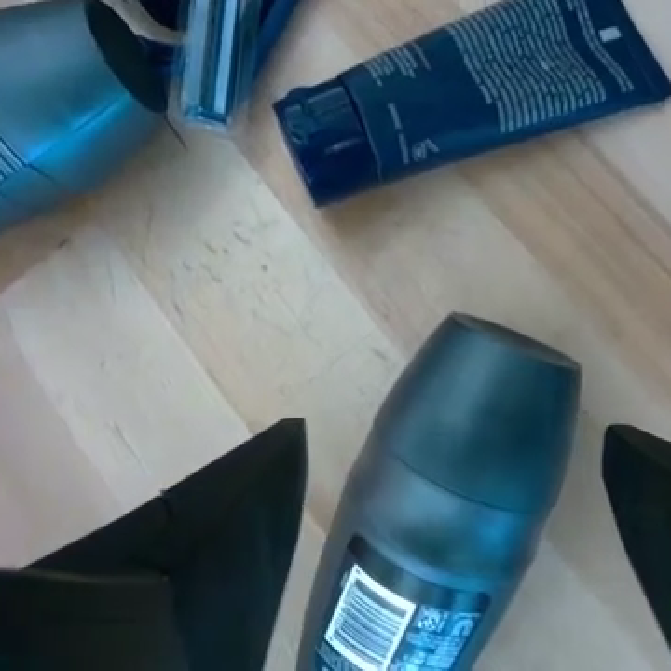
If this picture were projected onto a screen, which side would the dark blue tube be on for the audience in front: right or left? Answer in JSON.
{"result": "right"}
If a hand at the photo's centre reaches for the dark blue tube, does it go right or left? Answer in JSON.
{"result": "right"}
